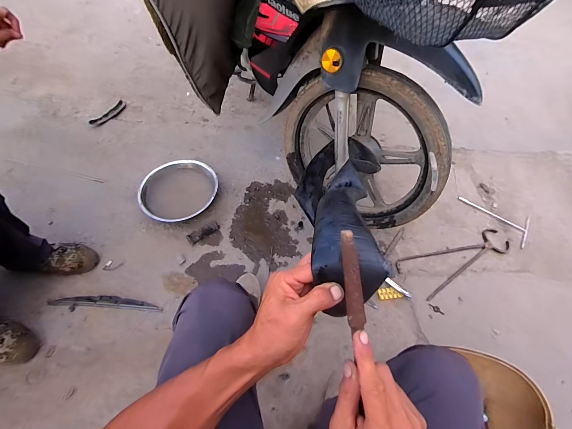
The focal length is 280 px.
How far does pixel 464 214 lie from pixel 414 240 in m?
0.266

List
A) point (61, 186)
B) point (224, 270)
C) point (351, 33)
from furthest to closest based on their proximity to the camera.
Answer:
point (61, 186), point (224, 270), point (351, 33)

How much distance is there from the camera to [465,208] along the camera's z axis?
1.175 m

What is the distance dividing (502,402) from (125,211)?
4.208ft

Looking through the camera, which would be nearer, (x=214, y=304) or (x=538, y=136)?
(x=214, y=304)

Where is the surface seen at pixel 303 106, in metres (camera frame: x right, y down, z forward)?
(0.057, -0.353, 0.928)

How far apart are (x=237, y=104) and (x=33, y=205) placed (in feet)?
3.089

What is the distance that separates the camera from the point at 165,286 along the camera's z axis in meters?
0.910

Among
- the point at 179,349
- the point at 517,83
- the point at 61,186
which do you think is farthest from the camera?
the point at 517,83

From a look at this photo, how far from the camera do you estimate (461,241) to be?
1093 mm

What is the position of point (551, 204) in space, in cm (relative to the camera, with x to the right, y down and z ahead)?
(117.2, -4.3, 124.8)

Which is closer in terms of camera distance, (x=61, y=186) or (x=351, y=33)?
(x=351, y=33)

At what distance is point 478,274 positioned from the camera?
1.025 meters

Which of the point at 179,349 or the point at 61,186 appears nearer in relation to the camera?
the point at 179,349

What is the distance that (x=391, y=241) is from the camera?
3.551 ft

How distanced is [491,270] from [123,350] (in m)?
1.263

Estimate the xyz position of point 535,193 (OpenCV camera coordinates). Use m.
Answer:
(1.130, -0.094, 1.279)

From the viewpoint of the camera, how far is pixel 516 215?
3.950 ft

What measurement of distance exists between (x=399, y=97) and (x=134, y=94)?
4.340ft

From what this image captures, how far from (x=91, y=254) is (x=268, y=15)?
0.878m

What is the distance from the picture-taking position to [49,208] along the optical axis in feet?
3.321

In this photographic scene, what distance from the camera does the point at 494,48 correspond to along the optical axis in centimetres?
177.8

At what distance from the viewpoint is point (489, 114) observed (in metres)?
1.509
